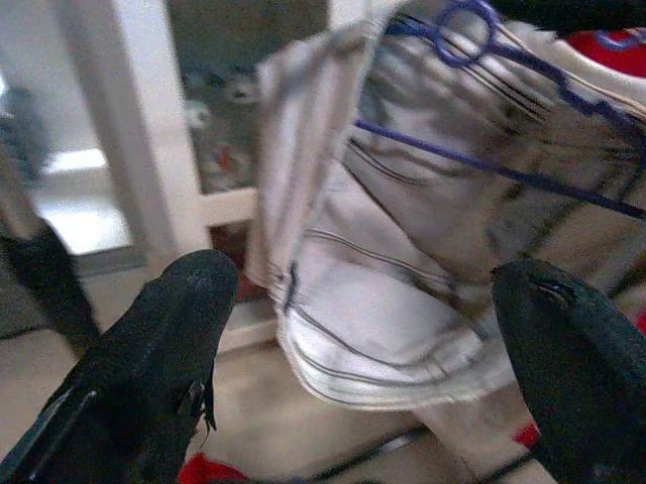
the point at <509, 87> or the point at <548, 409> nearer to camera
the point at <548, 409>
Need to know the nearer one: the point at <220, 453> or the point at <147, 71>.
the point at <147, 71>
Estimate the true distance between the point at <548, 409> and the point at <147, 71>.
0.665 m
